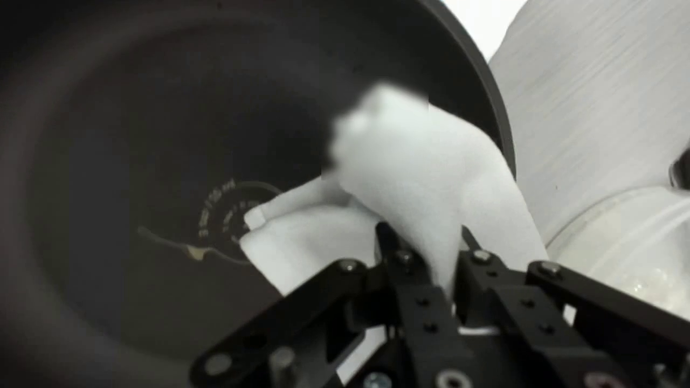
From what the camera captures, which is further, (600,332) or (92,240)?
(92,240)

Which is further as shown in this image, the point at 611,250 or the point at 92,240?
the point at 611,250

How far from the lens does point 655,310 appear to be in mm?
106

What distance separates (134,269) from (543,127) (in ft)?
0.959

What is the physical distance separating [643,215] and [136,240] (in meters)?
0.350

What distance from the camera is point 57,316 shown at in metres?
0.232

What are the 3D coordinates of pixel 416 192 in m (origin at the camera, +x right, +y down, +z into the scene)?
(0.026, -0.001, 0.148)

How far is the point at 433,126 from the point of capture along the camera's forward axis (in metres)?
0.159

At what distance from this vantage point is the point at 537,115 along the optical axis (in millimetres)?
285

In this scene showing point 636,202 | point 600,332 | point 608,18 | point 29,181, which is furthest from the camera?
point 636,202

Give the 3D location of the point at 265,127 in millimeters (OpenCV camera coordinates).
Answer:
(-47, -40, 229)

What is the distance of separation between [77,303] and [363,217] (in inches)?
7.22

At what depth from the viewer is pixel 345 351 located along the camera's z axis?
11.7cm

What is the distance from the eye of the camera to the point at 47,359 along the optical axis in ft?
0.780

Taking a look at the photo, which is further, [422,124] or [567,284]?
[422,124]

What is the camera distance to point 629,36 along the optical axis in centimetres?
28.5

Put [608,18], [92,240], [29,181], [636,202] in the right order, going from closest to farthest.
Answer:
[29,181] < [92,240] < [608,18] < [636,202]

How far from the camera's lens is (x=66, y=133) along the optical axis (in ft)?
0.659

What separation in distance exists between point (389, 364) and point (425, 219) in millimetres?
65

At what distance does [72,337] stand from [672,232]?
419mm

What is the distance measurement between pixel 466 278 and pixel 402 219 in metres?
0.032

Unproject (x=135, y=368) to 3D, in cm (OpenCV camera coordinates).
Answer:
(-13.9, 11.4, 26.0)

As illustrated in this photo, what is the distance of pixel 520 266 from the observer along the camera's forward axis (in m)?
0.176
